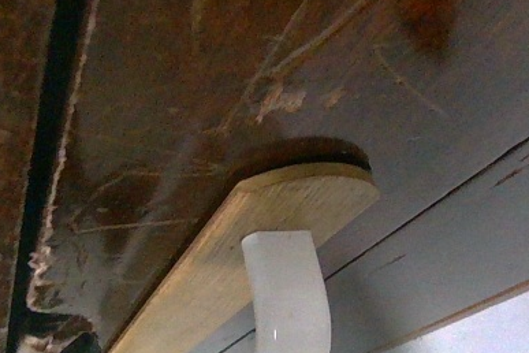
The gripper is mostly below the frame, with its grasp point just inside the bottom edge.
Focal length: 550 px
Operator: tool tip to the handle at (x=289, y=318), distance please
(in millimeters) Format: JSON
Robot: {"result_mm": 9}
